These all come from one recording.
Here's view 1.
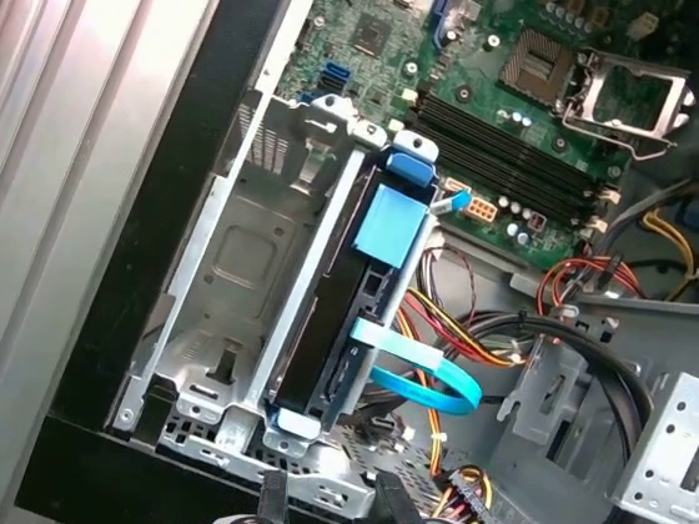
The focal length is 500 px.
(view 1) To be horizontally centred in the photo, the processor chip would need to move left.
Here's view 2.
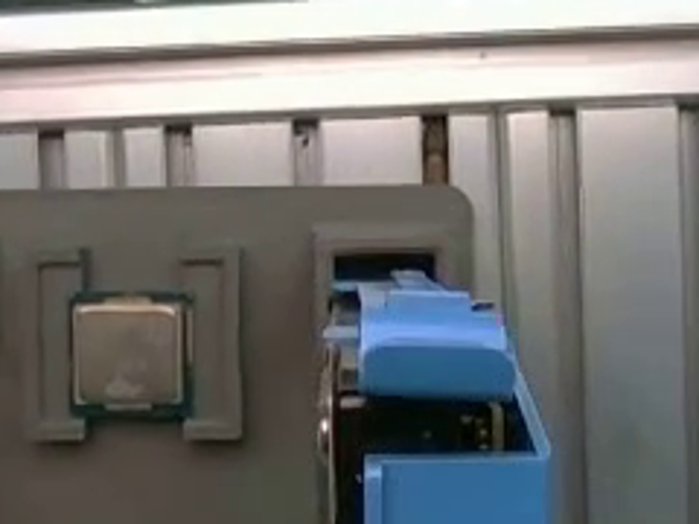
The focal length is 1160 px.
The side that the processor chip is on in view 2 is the left.
